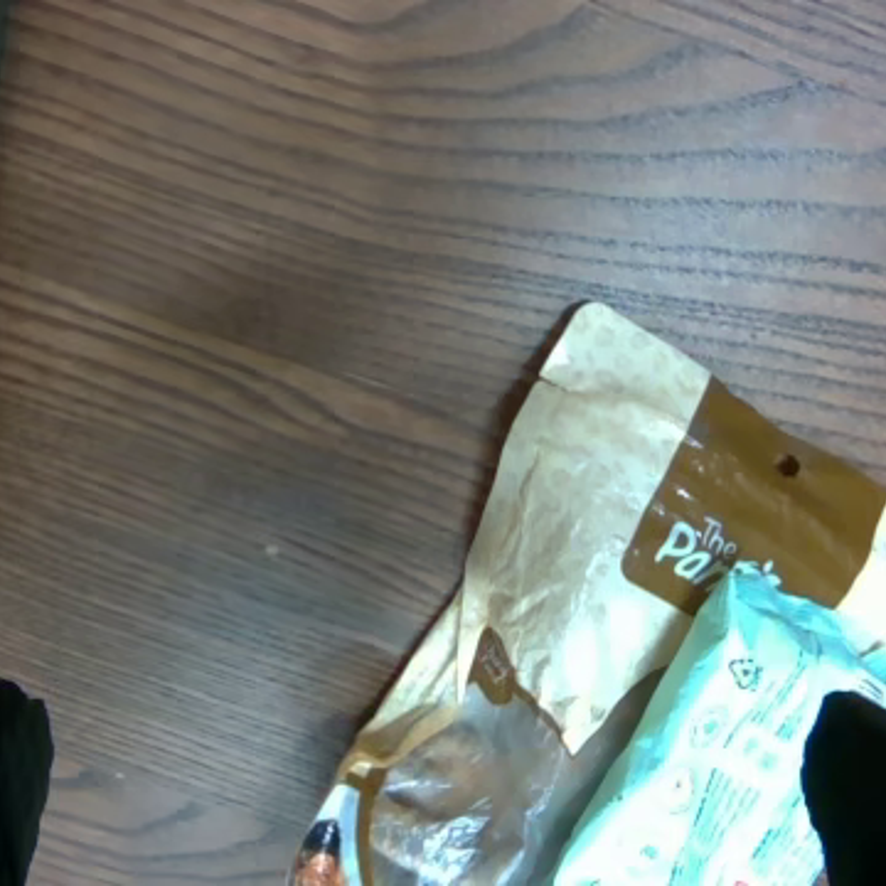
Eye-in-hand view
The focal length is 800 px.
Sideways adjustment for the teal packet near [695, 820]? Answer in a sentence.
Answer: The off-center distance of the teal packet near [695, 820] from the gripper centerline is 3 in right.
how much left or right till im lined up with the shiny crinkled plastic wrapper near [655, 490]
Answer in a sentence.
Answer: The lateral move that lines the hand up with the shiny crinkled plastic wrapper near [655, 490] is 3 in right.
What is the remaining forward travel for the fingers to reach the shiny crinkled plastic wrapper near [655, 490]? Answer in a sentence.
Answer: Along where the gripper points, the separation between its tips and the shiny crinkled plastic wrapper near [655, 490] is 5 in.
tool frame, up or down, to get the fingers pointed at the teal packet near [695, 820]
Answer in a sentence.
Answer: To aim directly at the teal packet near [695, 820], the end effector must shift, in its own frame, down.
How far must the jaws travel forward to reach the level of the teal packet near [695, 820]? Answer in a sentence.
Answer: Measured along the approach axis, the fingertips are short of the teal packet near [695, 820] by 3 in.
